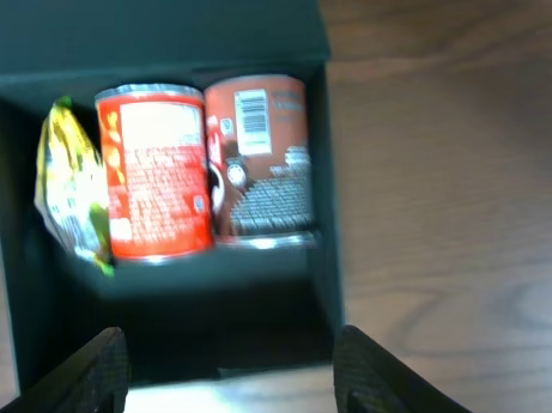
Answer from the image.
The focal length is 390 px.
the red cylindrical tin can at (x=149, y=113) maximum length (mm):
104
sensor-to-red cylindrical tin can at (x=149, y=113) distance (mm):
228
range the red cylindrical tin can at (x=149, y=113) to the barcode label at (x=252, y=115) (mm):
61
